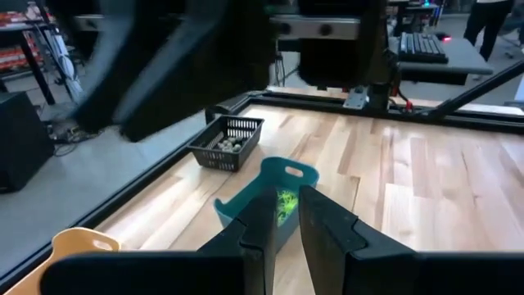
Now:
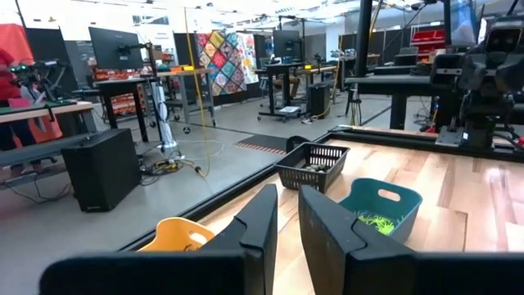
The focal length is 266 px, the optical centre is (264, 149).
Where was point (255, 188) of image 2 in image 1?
[173, 169]
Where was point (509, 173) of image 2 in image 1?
[397, 133]
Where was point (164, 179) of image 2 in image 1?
[84, 147]
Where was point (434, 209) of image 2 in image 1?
[334, 176]
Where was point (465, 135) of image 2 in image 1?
[367, 98]
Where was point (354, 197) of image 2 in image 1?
[265, 174]
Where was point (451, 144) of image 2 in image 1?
[356, 107]
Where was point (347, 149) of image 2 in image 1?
[262, 120]
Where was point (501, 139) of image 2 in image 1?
[395, 99]
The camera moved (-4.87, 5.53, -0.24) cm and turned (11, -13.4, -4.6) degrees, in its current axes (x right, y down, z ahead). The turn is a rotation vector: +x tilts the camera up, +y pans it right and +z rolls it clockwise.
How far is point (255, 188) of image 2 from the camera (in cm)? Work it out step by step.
Match in image 1: (173, 169)
Lens distortion: small
With the camera's turn undone = (173, 169) rotated by (-11, 13.4, 4.6) degrees = (234, 215)
Disparity in y = 215 - 188 = 27 px
Pixels from centre = 215 - 149 = 66 px
Depth = (focal length × move down - pixels from centre × move ahead) / disparity = (266 × 5.53 - 66 × (-0.24)) / 27 = (1470.98 - (-15.84)) / 27 = 1486.82 / 27 = 55.1 cm
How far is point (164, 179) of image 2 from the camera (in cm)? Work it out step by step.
Match in image 1: (84, 147)
Lens distortion: small
With the camera's turn undone = (84, 147) rotated by (-11, 13.4, 4.6) degrees = (161, 185)
Disparity in y = 185 - 179 = 6 px, too small to triangulate
Depth by eye ≈ 268.5 cm
